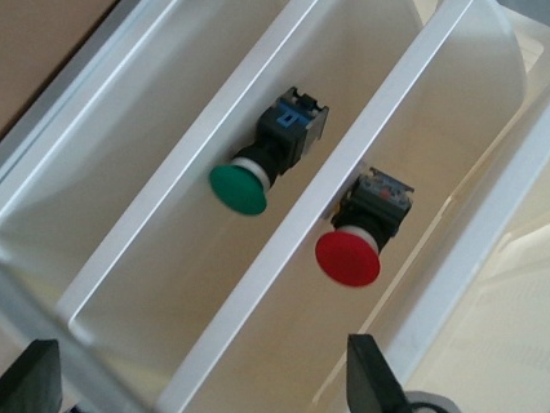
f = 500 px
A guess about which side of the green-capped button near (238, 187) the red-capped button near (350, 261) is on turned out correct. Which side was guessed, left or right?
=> Right.
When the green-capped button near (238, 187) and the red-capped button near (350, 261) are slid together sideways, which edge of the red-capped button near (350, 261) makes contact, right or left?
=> Left.
